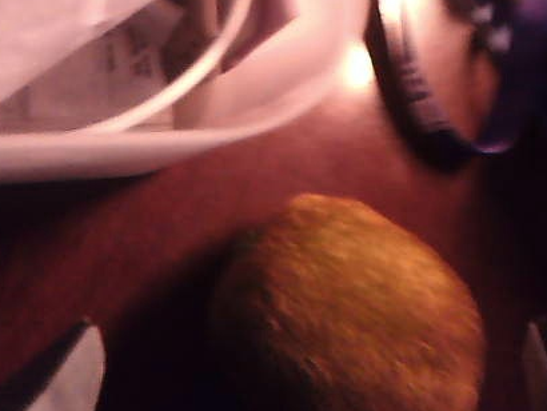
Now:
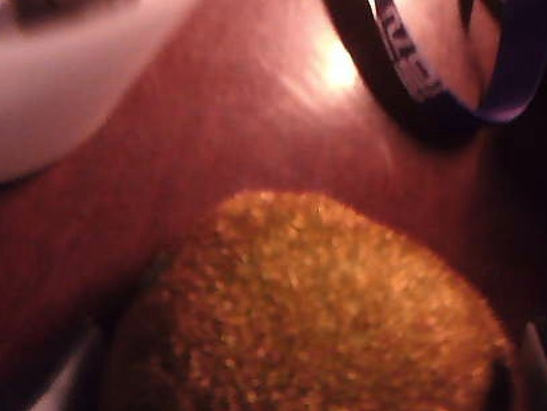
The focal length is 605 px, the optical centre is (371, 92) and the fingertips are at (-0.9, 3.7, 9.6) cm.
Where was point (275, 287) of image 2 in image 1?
[331, 259]
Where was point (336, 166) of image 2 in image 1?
[364, 178]
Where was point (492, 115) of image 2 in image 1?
[487, 147]
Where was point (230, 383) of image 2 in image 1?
[302, 315]
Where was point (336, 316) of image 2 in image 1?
[368, 280]
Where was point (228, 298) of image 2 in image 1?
[301, 262]
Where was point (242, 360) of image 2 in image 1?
[309, 299]
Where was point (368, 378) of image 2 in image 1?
[383, 317]
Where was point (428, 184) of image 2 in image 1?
[432, 197]
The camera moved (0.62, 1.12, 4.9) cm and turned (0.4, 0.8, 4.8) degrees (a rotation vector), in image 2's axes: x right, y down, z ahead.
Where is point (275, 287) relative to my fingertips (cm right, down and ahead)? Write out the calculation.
Match in image 1: (331, 259)
Lens distortion: small
With the camera's turn undone = (331, 259) rotated by (-0.4, -0.8, -4.8) degrees = (337, 267)
Parallax in x = 337 − 275 = 62 px
Pixels from centre = 337 − 371 = -34 px
Depth = (focal length × move right − pixels from centre × move ahead) ÷ parallax = (605 × 0.62 − (-34) × 4.9) ÷ 62 = (375.1 − (-166.6)) ÷ 62 = 541.7 ÷ 62 = 8.7 cm
Right of the camera = (x − centre x) × depth ÷ focal length = (275 − 371) × 8.7 ÷ 605 = -1.4 cm
Down from the camera = (y − centre y) × depth ÷ focal length = (287 − 92) × 8.7 ÷ 605 = 2.8 cm
From the fingertips = (right, down, depth) − fingertips = (-1.4, 2.8, 8.7) − (-0.9, 3.7, 9.6) = (-0.5, -0.9, -0.9) cm
If I closed now, would that point be between the fingertips? maybe
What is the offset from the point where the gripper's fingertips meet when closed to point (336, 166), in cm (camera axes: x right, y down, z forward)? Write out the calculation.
Match in image 1: (364, 178)
Lens distortion: small
With the camera's turn undone = (364, 178) rotated by (-0.4, -0.8, -4.8) degrees = (363, 183)
Parallax in x = 363 − 336 = 27 px
Pixels from centre = 363 − 371 = -8 px
Depth = (focal length × move right − pixels from centre × move ahead) ÷ parallax = (605 × 0.62 − (-8) × 4.9) ÷ 27 = (375.1 − (-39.2)) ÷ 27 = 414.3 ÷ 27 = 15.3 cm
Right of the camera = (x − centre x) × depth ÷ focal length = (336 − 371) × 15.3 ÷ 605 = -0.9 cm
Down from the camera = (y − centre y) × depth ÷ focal length = (166 − 92) × 15.3 ÷ 605 = 1.9 cm
From the fingertips = (right, down, depth) − fingertips = (-0.9, 1.9, 15.3) − (-0.9, 3.7, 9.6) = (0.0, -1.8, 5.7) cm
If I closed now, would that point be between the fingertips? no
